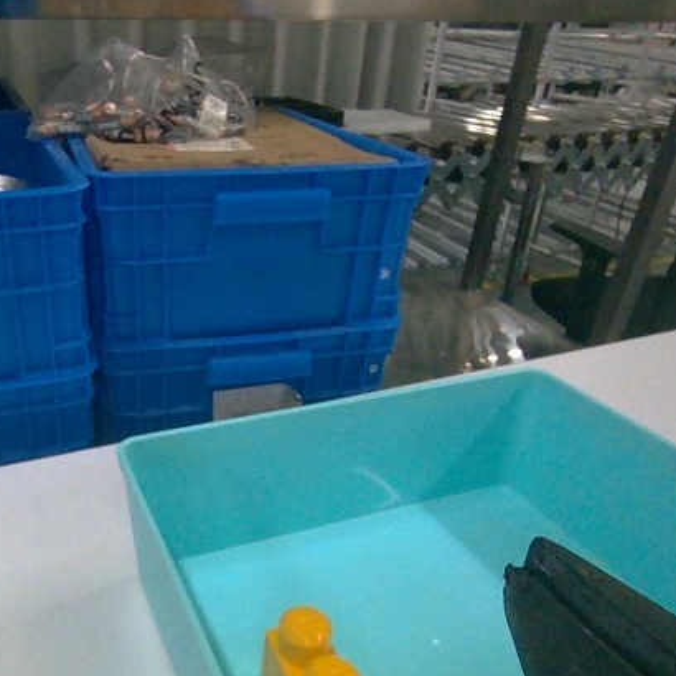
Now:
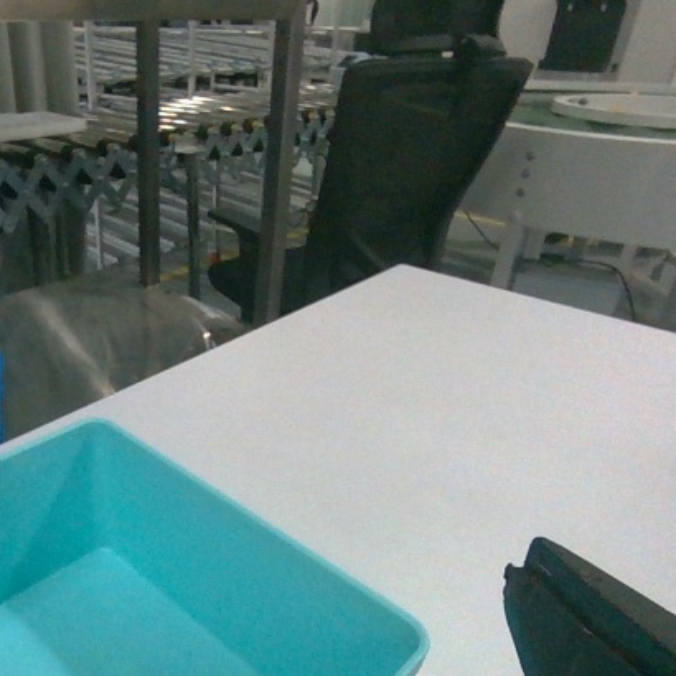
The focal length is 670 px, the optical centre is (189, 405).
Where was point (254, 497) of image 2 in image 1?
hidden
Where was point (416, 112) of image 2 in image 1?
out of view
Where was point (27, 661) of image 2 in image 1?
[448, 549]
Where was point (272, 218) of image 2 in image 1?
[641, 238]
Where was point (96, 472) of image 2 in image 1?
[524, 415]
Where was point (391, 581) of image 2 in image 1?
out of view
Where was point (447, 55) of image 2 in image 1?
out of view
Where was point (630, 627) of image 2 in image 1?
on the gripper
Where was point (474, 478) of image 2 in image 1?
out of view
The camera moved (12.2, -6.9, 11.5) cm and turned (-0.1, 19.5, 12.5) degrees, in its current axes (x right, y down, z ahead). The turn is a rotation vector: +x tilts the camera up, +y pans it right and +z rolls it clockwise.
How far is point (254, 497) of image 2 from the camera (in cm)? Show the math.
Same point in image 1: hidden, so can't triangulate
Estimated depth ≈ 50.6 cm
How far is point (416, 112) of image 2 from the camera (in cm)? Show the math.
Same point in image 1: out of view, so can't triangulate
Estimated depth ≈ 123.7 cm
